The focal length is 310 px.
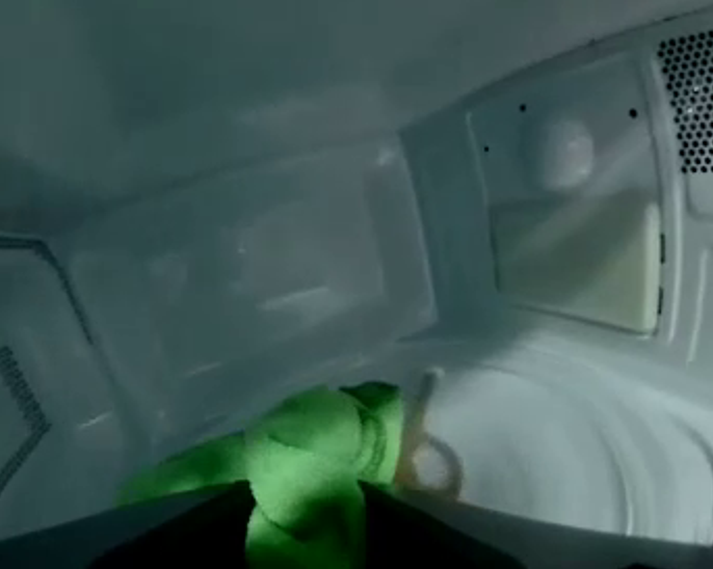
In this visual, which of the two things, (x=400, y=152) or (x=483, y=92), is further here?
(x=400, y=152)

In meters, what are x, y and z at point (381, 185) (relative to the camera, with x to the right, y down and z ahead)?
(0.022, -0.083, 0.265)

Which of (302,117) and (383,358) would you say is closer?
(302,117)

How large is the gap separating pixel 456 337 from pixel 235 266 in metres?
0.187

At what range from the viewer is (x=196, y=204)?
0.202 m

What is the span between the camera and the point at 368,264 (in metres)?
0.268

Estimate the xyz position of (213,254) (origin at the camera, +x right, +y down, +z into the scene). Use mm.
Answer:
(-102, -24, 211)

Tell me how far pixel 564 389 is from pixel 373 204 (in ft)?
0.634

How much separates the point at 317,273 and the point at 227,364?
0.101m

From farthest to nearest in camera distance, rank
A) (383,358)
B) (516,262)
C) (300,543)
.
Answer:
(383,358) > (516,262) > (300,543)

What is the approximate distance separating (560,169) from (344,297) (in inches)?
6.93

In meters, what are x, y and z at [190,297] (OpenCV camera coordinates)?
(-0.119, 0.008, 0.206)

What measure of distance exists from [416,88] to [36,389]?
0.947ft

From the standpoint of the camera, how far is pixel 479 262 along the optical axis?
0.237 meters

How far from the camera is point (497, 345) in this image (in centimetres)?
22.6

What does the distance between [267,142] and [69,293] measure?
0.169 meters

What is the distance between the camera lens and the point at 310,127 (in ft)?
0.655

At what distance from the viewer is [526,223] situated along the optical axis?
19.3 cm

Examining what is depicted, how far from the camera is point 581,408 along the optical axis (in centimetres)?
15.7

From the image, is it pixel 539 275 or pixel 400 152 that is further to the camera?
pixel 400 152

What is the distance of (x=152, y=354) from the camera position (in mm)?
194

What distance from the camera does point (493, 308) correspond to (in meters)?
0.236

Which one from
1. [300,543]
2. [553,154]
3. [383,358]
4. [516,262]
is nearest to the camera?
[300,543]
